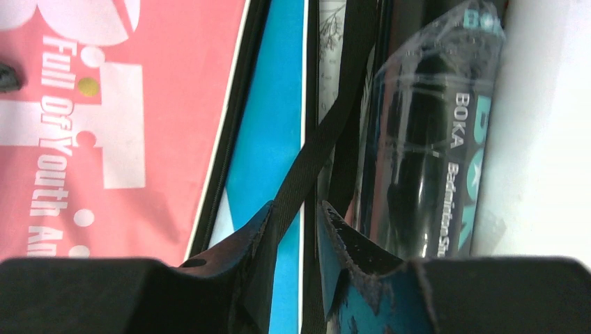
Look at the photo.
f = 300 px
Is the white tube at [543, 139] closer to the image's right edge than to its left edge?
1: no
2: yes
-> 2
With a horizontal ruler's zero at the left edge of the photo, which has the larger reading, the black strap at [327, 132] or the dark tube at [418, 139]?
1: the dark tube
2: the black strap
-> 1
Suppose the image is mirrored across its horizontal midline. Is the white tube at [543, 139] then left or right of centre?
1: right
2: left
-> 1
Someone who gets it wrong says the dark tube at [418, 139] is on which side of the gripper in the camera view, left or right?
1: left
2: right
-> 1
